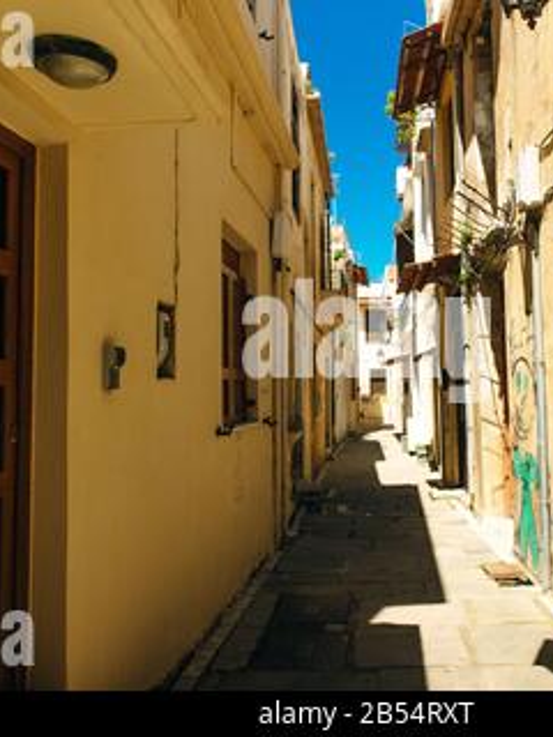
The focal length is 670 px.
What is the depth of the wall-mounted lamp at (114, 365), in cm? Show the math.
Opposite edges: (114, 342), (114, 390)
Actual span ≈ 23.4 cm
Apparent span = 390 - 342 = 48 px
Depth = focal length × actual span / apparent span = 670 × 23.4 / 48 = 326.6 cm
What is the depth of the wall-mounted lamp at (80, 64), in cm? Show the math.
Opposite edges: (32, 55), (117, 69)
Actual span ≈ 32.6 cm
Apparent span = √((117 - 32)² + (69 - 55)²) = 86 px
Depth = focal length × actual span / apparent span = 670 × 32.6 / 86 = 254.0 cm
